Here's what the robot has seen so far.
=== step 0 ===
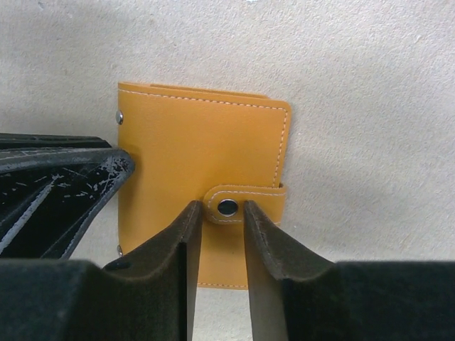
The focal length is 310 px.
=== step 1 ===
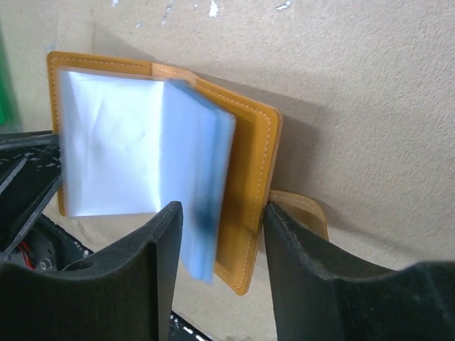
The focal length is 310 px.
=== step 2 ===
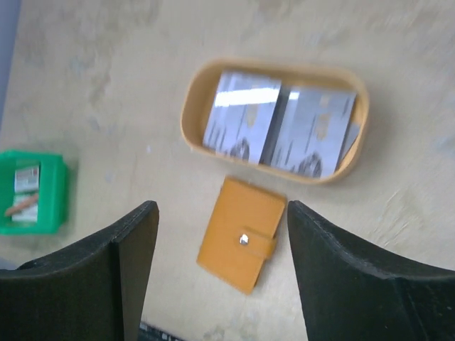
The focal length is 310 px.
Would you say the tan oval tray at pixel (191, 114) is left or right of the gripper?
Left
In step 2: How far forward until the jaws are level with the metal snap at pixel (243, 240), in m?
0.064m
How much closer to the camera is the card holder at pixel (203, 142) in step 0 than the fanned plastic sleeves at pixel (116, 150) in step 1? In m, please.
0.033m
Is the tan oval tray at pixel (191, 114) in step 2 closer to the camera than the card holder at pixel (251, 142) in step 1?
No
